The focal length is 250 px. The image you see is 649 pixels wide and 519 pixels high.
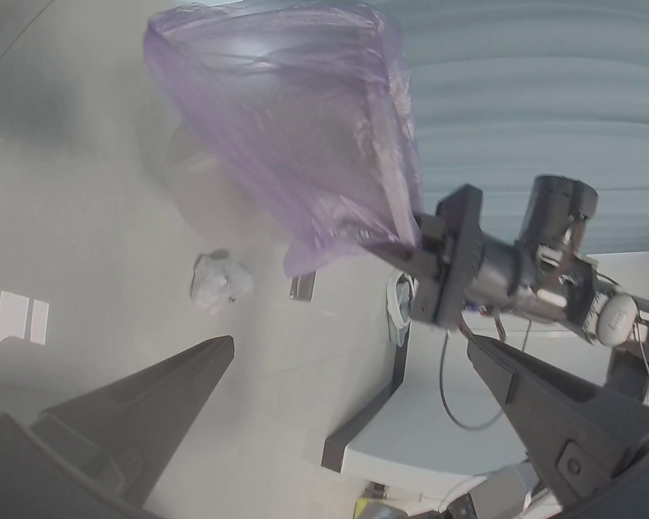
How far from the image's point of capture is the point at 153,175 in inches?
14.56

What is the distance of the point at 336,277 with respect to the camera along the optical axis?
990 millimetres

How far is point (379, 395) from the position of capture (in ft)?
5.15

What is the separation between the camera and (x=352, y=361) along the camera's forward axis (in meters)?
1.18

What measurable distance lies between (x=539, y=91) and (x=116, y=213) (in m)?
0.92

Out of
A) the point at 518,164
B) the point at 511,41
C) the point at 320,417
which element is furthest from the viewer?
the point at 320,417

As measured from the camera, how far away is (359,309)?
120.0 cm

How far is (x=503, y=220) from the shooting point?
3.519 ft

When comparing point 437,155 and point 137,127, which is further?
point 437,155

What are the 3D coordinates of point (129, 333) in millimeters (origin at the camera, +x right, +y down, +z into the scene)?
(-321, 132, 358)

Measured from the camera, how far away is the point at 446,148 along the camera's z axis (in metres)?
0.72

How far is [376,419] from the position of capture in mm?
1225

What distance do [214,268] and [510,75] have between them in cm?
76.2

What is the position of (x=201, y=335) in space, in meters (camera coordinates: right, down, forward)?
(-0.250, 0.159, 0.489)

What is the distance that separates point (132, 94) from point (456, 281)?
19.78 inches

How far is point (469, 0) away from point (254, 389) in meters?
0.99

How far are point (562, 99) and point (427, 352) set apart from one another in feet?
6.01

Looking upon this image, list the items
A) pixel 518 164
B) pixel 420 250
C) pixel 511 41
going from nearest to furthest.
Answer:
1. pixel 420 250
2. pixel 511 41
3. pixel 518 164

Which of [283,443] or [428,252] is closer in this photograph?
[428,252]

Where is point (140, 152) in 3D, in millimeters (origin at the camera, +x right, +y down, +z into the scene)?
(-308, -163, 341)

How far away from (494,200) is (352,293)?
75.4 centimetres

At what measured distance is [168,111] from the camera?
36.0 centimetres
